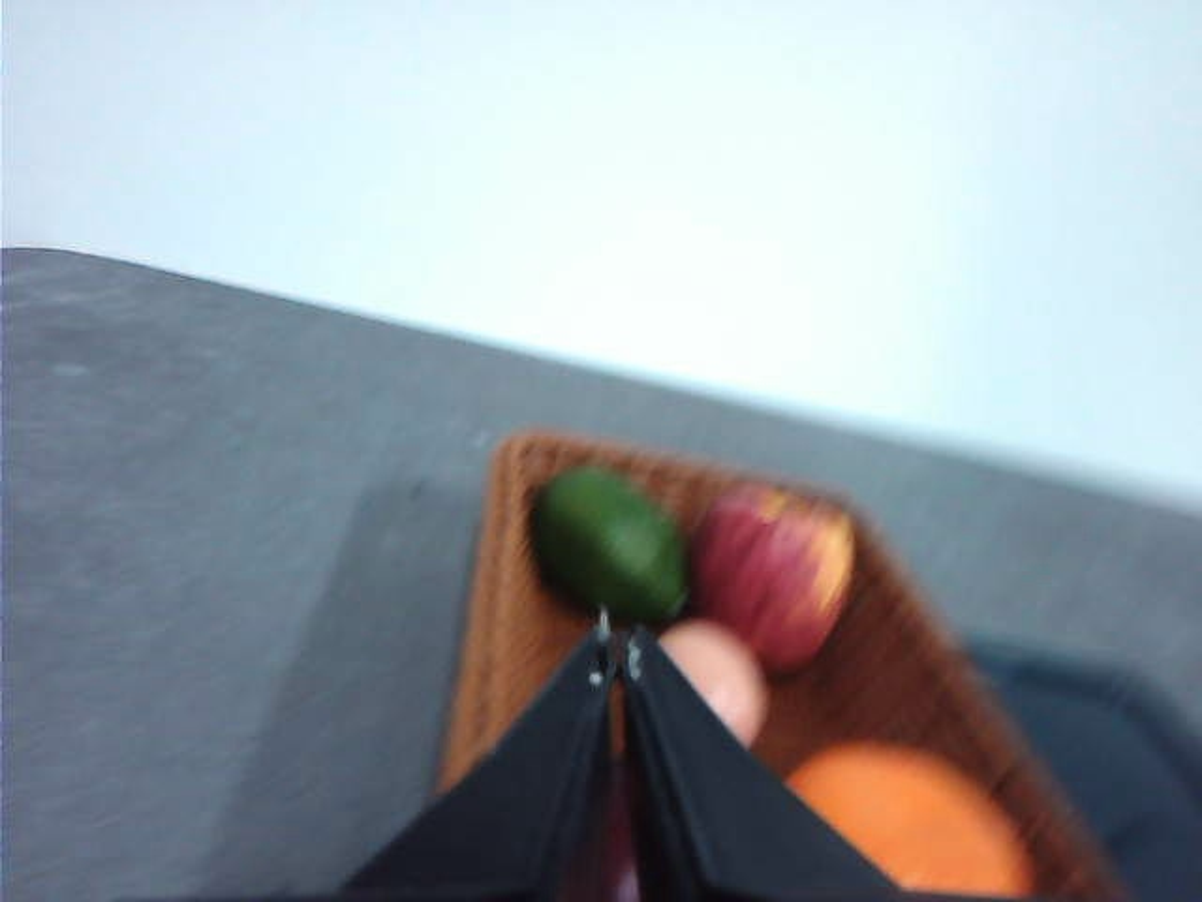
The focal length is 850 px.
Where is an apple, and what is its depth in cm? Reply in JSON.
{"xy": [776, 568], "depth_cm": 35.8}
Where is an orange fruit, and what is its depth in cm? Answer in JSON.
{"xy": [911, 827], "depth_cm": 23.7}
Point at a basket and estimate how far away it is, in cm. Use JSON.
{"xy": [496, 621], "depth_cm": 27.9}
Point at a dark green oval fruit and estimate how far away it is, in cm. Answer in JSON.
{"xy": [609, 544], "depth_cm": 36.9}
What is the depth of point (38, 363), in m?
0.48
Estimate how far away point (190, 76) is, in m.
0.61
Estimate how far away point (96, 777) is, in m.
0.26
